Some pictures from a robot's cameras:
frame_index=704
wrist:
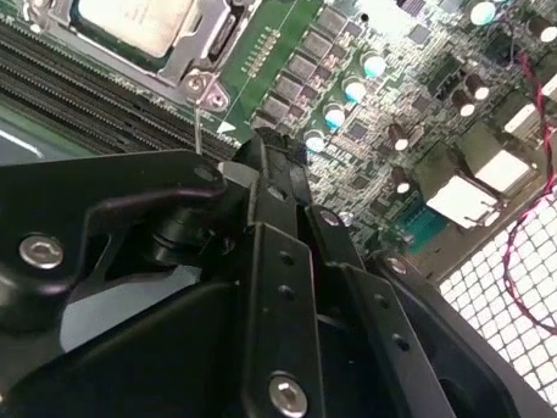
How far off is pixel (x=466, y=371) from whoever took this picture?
The depth is 3.9 in.

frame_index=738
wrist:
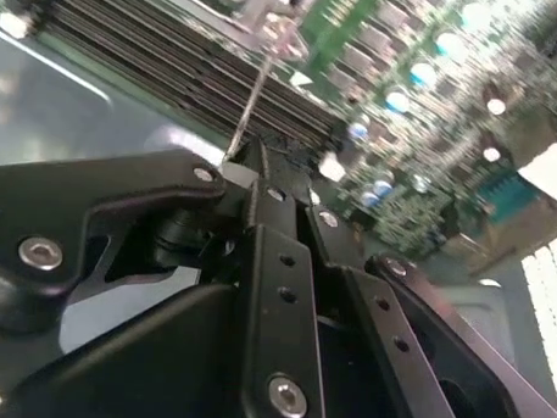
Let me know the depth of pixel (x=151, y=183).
Looks like 3.8 in.

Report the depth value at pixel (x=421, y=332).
4.2 in or so.

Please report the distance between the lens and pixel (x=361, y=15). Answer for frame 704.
About 7.2 in from the camera.

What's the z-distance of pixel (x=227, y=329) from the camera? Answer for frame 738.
Depth: 3.1 in.

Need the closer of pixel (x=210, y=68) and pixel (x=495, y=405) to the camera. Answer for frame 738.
Pixel (x=495, y=405) is closest.

